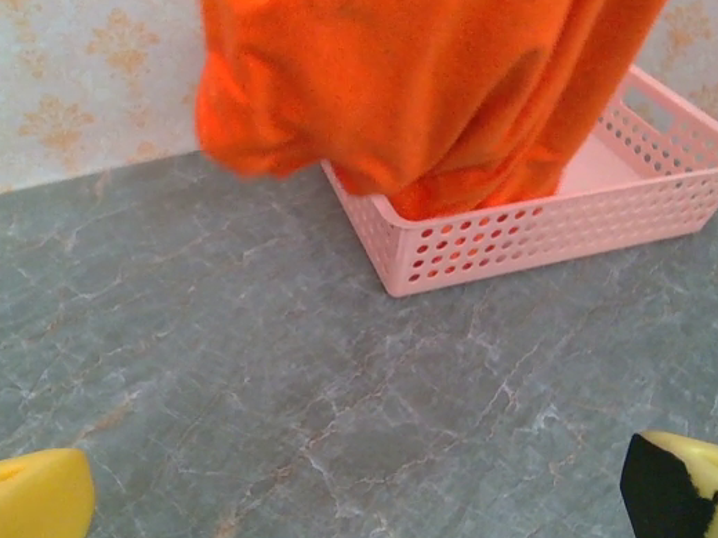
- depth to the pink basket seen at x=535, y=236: 40.8 cm
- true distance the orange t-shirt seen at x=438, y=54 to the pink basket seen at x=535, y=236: 23.5 cm
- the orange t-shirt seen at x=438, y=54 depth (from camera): 20.4 cm
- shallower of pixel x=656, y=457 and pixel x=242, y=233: pixel x=656, y=457
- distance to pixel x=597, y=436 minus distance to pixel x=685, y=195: -9.2 cm
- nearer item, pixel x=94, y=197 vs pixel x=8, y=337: pixel x=8, y=337
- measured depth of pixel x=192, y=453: 31.2 cm
